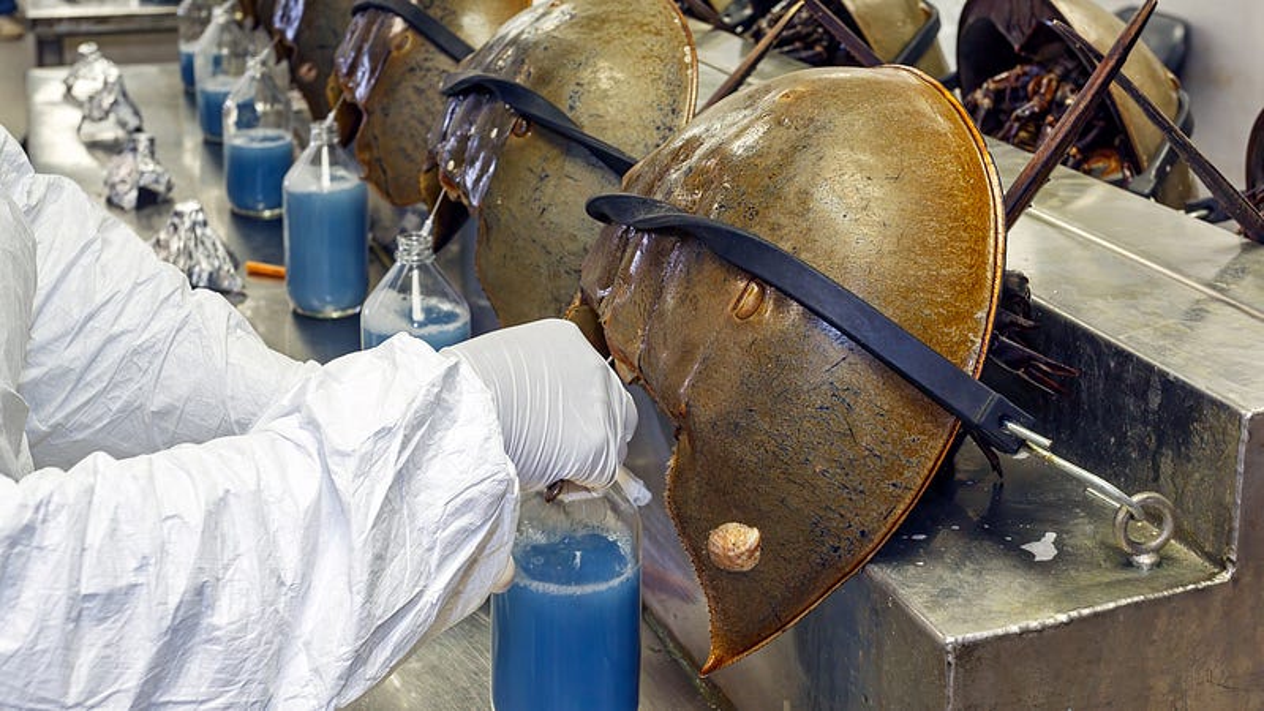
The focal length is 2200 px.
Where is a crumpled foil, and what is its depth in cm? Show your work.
Pixel: (101, 98)
Opposite edges: (81, 45), (119, 144)
Size in pixels = sqrt((119 - 81)^2 + (144 - 45)^2) = 106 px
True size: about 10.2 cm
Distance from the camera = focal length * true size / size in pixels = 2200 * 10.2 / 106 = 211.7 cm
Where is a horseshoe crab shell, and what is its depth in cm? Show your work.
Pixel: (784, 361)
Opposite edges: (732, 659), (855, 71)
Size in pixels = sqrt((855 - 732)^2 + (659 - 71)^2) = 601 px
True size: about 28.4 cm
Distance from the camera = focal length * true size / size in pixels = 2200 * 28.4 / 601 = 104.0 cm
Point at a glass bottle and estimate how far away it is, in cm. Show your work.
Pixel: (326, 228)
Opposite edges: (323, 122), (327, 318)
Size in pixels = sqrt((327 - 323)^2 + (318 - 122)^2) = 196 px
True size: about 14.6 cm
Distance from the camera = focal length * true size / size in pixels = 2200 * 14.6 / 196 = 163.9 cm
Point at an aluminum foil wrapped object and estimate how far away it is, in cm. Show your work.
Pixel: (196, 250)
Opposite edges: (171, 214), (233, 291)
Size in pixels = sqrt((233 - 171)^2 + (291 - 214)^2) = 99 px
True size: about 7.7 cm
Distance from the camera = focal length * true size / size in pixels = 2200 * 7.7 / 99 = 171.1 cm
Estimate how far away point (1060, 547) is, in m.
1.066
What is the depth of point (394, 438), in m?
1.021
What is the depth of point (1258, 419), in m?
1.017
